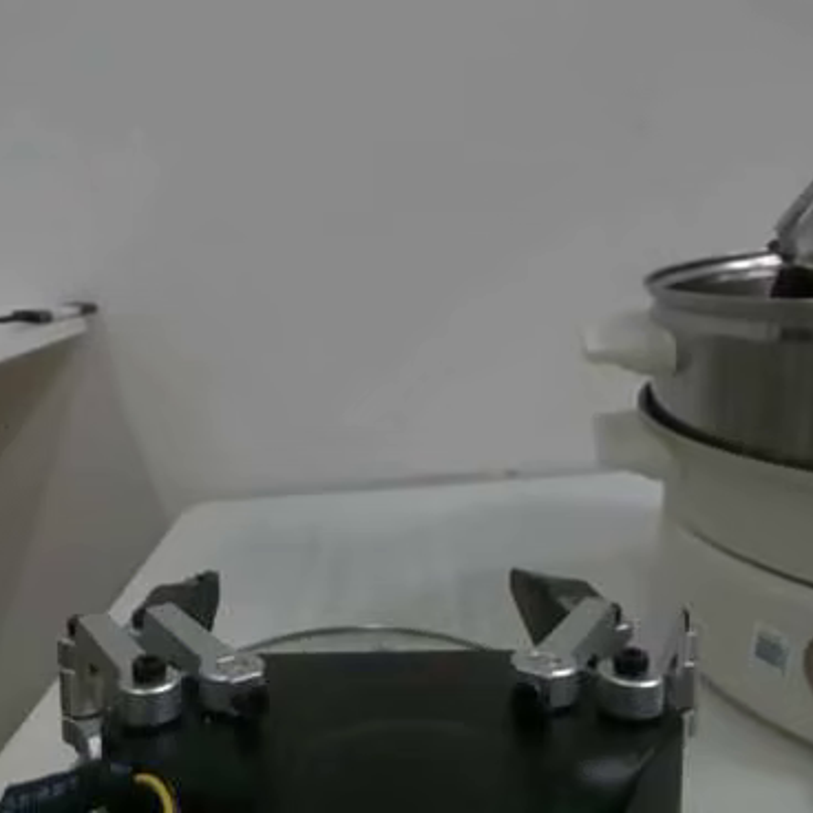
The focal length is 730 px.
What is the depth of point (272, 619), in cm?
53.2
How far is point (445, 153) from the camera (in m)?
0.678
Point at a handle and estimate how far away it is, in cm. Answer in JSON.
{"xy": [628, 343], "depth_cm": 38.8}
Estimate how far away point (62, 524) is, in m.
0.824
